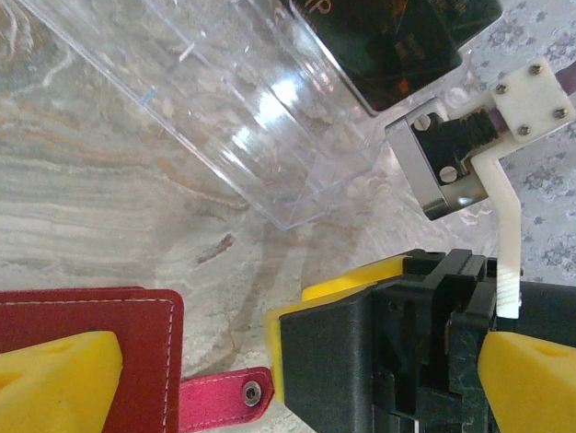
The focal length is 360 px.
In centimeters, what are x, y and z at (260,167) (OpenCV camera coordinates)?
(-1.5, -2.8, 20.5)

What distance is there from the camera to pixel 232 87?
0.20 m

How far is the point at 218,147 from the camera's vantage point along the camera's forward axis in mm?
188

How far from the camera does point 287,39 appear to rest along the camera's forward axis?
24.1 centimetres

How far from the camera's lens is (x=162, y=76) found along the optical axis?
17.4 centimetres

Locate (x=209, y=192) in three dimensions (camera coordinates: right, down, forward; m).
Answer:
(-0.039, -0.012, 0.180)

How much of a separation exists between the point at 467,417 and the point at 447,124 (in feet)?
0.28

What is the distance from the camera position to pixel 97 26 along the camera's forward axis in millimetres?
158

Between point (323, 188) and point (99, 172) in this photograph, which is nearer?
point (99, 172)

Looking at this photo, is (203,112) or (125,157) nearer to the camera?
(125,157)

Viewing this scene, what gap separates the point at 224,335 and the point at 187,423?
0.127 feet

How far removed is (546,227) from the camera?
1.656ft

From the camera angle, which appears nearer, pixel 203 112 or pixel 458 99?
pixel 203 112

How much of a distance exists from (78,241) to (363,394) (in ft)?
0.38

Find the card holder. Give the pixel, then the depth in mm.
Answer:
(147, 364), 98 mm

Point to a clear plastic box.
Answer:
[225,106]

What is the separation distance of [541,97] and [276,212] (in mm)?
135

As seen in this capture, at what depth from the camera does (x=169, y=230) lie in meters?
0.16

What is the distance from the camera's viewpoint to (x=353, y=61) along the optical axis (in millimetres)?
182
